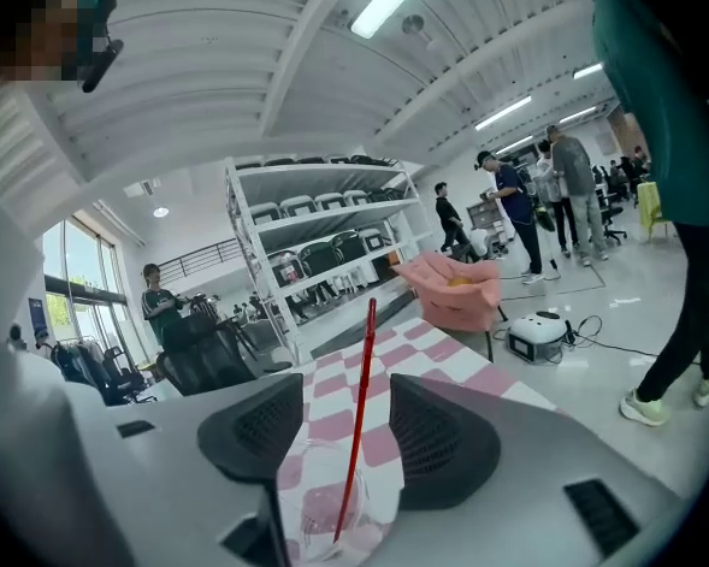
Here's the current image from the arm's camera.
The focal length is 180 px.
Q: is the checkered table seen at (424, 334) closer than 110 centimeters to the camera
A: Yes.
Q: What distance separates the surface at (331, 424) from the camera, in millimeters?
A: Maybe 271 millimeters.
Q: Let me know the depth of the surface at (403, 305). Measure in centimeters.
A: Approximately 256.9 centimeters.
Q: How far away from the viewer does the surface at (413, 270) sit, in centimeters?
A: Its depth is about 155.2 centimeters.
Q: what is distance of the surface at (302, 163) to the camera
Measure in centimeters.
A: That's 144.8 centimeters.
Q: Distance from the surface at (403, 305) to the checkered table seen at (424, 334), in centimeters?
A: I get 219.4 centimeters.
